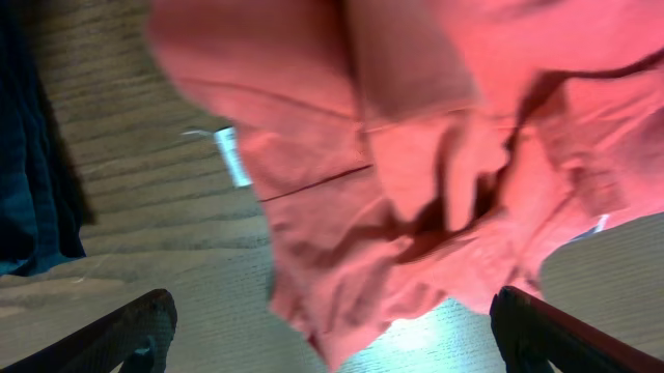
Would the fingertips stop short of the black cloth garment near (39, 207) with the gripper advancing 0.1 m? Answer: No
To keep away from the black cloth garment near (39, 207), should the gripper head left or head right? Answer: right
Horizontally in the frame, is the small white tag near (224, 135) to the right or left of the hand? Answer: left
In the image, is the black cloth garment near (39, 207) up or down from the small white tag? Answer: down
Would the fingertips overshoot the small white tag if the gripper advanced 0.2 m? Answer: Yes
